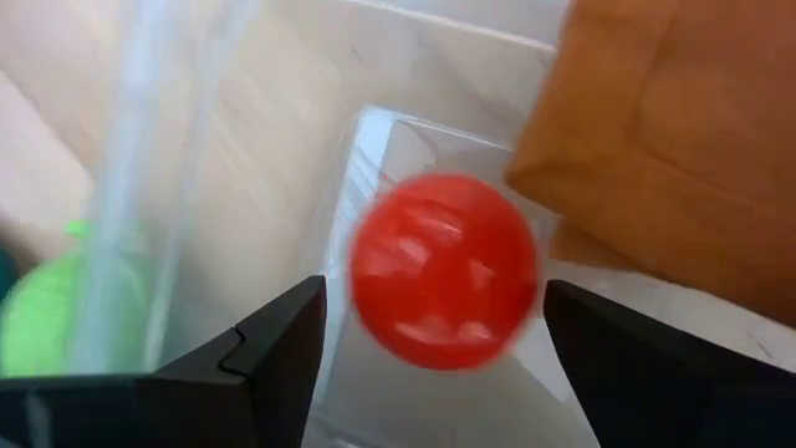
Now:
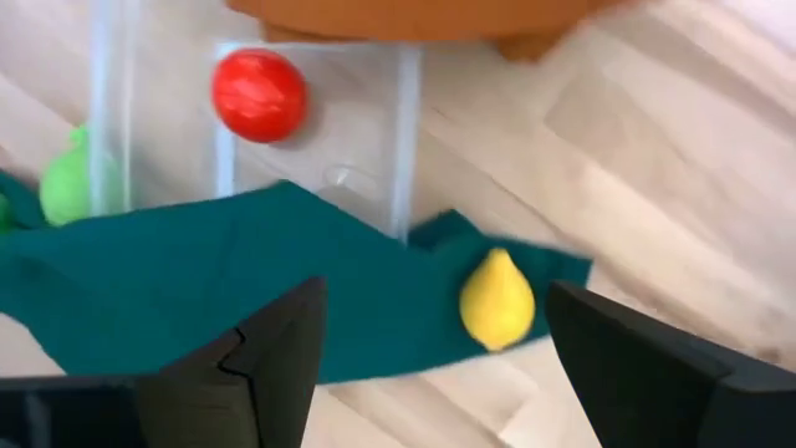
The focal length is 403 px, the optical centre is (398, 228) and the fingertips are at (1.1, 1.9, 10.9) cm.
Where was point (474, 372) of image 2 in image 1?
out of view
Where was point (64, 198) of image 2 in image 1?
[42, 344]
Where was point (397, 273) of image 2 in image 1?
out of view
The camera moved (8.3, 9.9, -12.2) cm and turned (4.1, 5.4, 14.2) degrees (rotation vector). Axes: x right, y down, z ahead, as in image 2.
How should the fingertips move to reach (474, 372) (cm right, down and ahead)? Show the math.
Match in image 1: out of view, so can't triangulate
Depth by eye ≈ 27.8 cm
Right of the camera = (x − centre x) × depth ÷ focal length = (474 − 398) × 27.8 ÷ 403 = 5.2 cm
Down from the camera = (y − centre y) × depth ÷ focal length = (372 − 228) × 27.8 ÷ 403 = 9.9 cm
From the fingertips = (right, down, depth) − fingertips = (5.2, 9.9, 27.8) − (1.1, 1.9, 10.9) = (4.1, 8.0, 16.9) cm
Between the fingers? no
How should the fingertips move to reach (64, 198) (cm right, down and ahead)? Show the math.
Match in image 1: (42, 344)
Lens distortion: small
With the camera's turn undone = (42, 344) rotated by (-4.1, -5.4, -14.2) degrees = (4, 489)
Parallax in y = 489 − 198 = 291 px
Pixels from centre = 489 − 228 = 261 px
Depth = (focal length × move down − pixels from centre × move ahead) ÷ parallax = (403 × 9.9 − 261 × (-12.2)) ÷ 291 = (3989.7 − (-3184.2)) ÷ 291 = 7173.9 ÷ 291 = 24.7 cm
Right of the camera ≈ -20.8 cm
Down from the camera ≈ -1.9 cm
From the fingertips = (right, down, depth) − fingertips = (-20.8, -1.9, 24.7) − (1.1, 1.9, 10.9) = (-21.9, -3.8, 13.8) cm
Between the fingers? no
